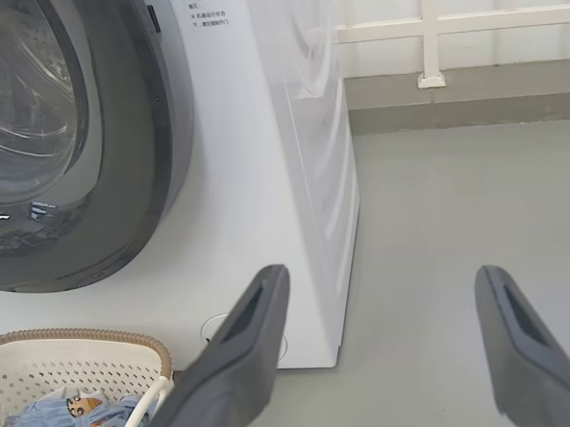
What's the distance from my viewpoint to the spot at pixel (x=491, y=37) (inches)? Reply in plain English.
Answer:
Seen from the camera, the spot at pixel (x=491, y=37) lies at a depth of 43.1 inches.
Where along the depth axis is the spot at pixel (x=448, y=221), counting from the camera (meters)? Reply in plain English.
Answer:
Relative to the camera, the spot at pixel (x=448, y=221) sits at a depth of 0.790 meters.
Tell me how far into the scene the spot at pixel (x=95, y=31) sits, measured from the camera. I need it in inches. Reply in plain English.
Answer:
In this image, the depth of the spot at pixel (x=95, y=31) is roughly 13.8 inches.
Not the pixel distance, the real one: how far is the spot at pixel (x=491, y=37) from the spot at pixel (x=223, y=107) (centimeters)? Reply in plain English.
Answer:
The 3D distance between the spot at pixel (x=491, y=37) and the spot at pixel (x=223, y=107) comes to 95.8 centimeters.
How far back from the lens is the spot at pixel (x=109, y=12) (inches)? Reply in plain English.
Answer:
The spot at pixel (x=109, y=12) has a depth from the camera of 13.2 inches.
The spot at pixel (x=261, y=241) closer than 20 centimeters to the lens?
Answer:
No
